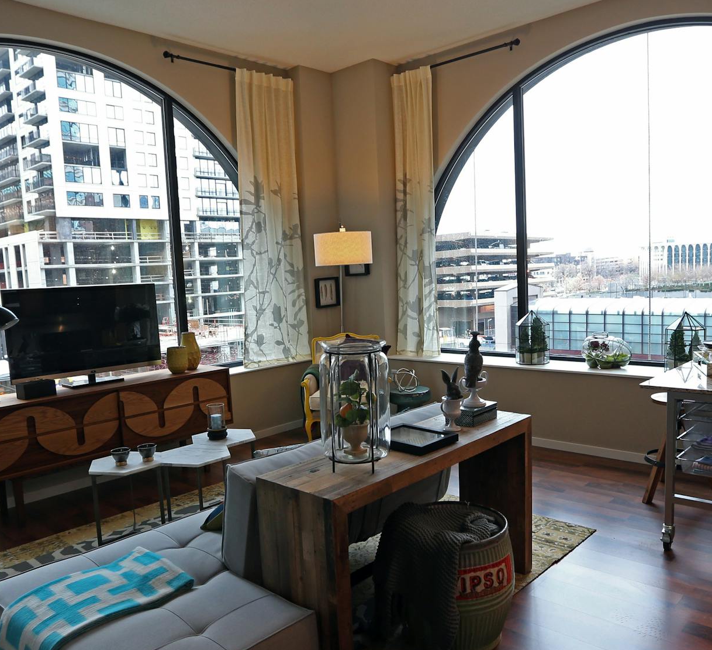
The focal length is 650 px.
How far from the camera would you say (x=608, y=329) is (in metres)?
4.86

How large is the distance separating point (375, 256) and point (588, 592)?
354 centimetres

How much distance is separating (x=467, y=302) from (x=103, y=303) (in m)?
2.93

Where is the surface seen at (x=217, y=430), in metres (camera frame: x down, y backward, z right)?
(0.59, -3.60, -0.78)

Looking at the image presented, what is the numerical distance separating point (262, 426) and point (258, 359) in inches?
22.3

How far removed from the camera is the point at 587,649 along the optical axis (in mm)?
2311

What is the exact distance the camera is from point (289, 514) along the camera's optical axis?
2.02 meters

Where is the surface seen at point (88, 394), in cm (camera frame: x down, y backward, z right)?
(43, -399, -166)

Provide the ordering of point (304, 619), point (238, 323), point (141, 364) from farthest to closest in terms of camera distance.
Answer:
point (238, 323), point (141, 364), point (304, 619)

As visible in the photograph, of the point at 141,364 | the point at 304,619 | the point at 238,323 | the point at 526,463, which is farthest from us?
the point at 238,323

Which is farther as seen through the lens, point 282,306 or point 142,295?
point 282,306

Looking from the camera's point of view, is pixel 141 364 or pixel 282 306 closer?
pixel 141 364

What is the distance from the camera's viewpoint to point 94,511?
11.2ft

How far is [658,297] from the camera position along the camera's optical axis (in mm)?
4612

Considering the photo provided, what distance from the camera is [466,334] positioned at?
5.66 metres

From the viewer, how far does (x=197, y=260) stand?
17.2ft

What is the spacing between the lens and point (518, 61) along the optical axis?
16.6 ft

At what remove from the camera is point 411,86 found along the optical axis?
18.2ft

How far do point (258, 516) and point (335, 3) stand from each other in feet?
11.5

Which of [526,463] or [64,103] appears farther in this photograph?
[64,103]

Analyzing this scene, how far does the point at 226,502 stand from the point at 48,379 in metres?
2.21

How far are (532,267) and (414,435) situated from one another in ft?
10.1

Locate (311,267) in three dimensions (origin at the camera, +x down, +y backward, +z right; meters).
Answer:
(-0.51, -5.83, -0.40)
